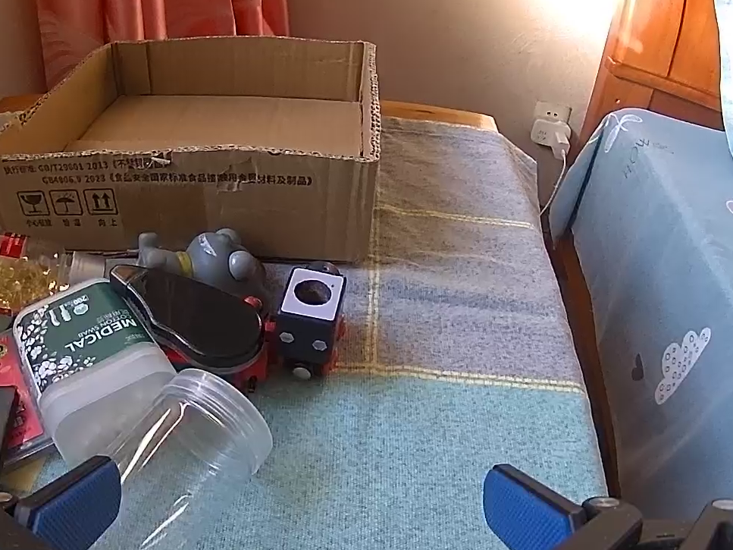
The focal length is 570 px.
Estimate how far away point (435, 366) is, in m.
0.30
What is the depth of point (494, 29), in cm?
102.1
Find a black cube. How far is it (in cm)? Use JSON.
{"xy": [312, 319], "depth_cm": 25.4}
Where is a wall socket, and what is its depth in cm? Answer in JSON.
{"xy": [551, 126], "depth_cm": 112.9}
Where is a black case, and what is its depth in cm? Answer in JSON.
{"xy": [202, 308], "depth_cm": 26.3}
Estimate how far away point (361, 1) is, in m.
1.01
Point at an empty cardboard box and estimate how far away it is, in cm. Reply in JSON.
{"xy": [187, 194], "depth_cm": 31.5}
